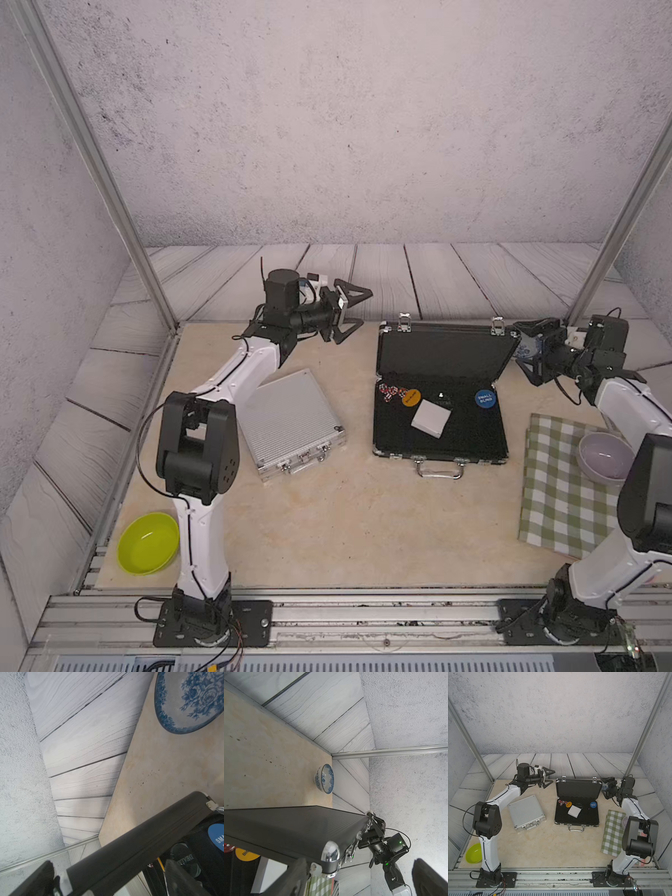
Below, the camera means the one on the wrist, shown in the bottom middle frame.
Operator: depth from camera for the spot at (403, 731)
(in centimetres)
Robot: 47.1
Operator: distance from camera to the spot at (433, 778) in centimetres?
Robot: 59.4
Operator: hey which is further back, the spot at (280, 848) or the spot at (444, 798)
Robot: spot at (444, 798)
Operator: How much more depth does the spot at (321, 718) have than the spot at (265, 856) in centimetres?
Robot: 26.5
